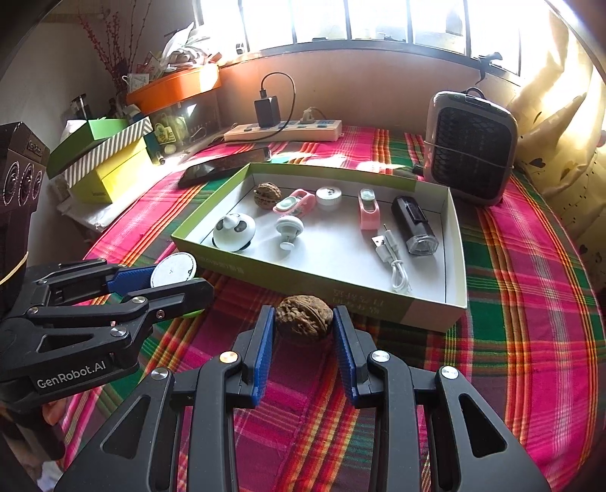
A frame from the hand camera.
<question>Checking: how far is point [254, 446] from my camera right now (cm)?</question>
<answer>It's roughly 10.3 centimeters from the lens.</answer>
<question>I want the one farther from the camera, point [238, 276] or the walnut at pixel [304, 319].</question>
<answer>It would be point [238, 276].</answer>
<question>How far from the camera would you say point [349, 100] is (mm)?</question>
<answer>Maybe 458 millimeters.</answer>
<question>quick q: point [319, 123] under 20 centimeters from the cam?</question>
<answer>No</answer>
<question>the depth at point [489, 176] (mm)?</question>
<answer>Its depth is about 194 millimeters.</answer>
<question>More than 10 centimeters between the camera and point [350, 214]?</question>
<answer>Yes</answer>
